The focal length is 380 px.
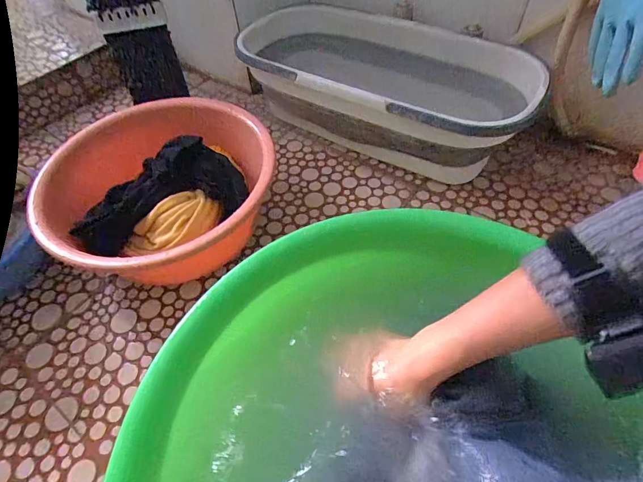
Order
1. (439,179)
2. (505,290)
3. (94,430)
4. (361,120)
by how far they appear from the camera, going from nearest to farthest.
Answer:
(505,290) → (94,430) → (361,120) → (439,179)

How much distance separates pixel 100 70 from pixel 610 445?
1.103 meters

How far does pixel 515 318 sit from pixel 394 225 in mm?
167

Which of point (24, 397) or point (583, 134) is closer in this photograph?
point (24, 397)

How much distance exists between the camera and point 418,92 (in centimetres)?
70.0

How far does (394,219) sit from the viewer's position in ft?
1.381

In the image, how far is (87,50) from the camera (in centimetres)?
85.0

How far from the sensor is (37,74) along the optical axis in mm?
789

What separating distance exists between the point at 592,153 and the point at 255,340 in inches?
29.20

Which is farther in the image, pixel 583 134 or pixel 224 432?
pixel 583 134

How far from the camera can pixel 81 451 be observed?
1.492 ft

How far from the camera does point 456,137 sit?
1.792 ft

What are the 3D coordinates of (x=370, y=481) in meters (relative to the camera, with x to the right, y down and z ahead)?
(0.041, 0.201, 0.315)

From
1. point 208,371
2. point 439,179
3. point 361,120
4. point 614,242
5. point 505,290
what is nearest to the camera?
point 614,242

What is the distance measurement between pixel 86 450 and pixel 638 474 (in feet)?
1.848

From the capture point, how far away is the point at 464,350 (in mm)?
315

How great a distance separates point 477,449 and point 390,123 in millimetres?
450

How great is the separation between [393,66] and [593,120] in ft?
1.283

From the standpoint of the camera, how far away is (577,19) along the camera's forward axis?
1.939ft

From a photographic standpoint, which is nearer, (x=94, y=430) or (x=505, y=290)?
(x=505, y=290)

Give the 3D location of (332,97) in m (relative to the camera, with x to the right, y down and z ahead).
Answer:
(0.018, -0.232, 0.608)

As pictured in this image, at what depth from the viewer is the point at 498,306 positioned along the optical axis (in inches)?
12.16

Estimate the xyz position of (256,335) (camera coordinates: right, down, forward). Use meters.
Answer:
(-0.065, 0.094, 0.376)
